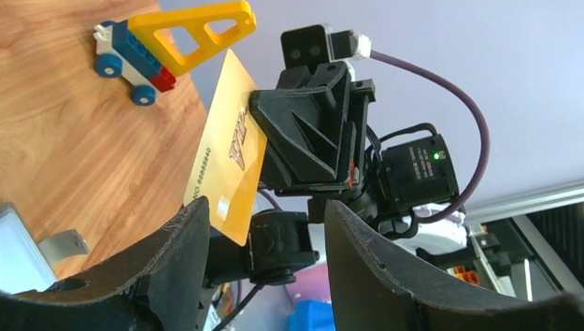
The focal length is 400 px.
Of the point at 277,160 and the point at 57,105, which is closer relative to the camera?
the point at 277,160

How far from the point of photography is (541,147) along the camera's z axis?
2.541ft

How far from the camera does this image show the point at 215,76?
0.715 metres

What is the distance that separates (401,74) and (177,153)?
1.347ft

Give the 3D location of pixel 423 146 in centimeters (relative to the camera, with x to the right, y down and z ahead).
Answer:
(10.9, -1.6, 34.1)

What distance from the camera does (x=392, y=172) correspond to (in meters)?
0.342

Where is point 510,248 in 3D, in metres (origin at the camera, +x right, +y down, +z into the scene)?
(2.396, 0.909, 4.550)

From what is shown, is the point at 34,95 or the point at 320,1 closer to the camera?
the point at 34,95

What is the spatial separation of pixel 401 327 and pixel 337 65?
0.255 meters

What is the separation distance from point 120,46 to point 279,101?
26.7 cm

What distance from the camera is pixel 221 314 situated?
22.16 inches

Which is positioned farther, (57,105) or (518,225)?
(518,225)

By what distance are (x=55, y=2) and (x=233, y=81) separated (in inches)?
11.75

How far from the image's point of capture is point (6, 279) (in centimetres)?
24.3

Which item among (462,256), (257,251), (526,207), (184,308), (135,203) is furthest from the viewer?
(526,207)

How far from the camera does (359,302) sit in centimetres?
9.4

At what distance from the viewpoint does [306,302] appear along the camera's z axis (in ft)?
2.768

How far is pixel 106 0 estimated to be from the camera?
1.564 feet

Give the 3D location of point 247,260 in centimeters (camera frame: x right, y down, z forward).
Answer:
(-5.6, 11.7, 49.7)

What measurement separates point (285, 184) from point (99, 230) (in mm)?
203

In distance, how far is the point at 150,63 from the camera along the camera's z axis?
0.447m

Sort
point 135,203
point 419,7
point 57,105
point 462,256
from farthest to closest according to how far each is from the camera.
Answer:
1. point 419,7
2. point 462,256
3. point 135,203
4. point 57,105
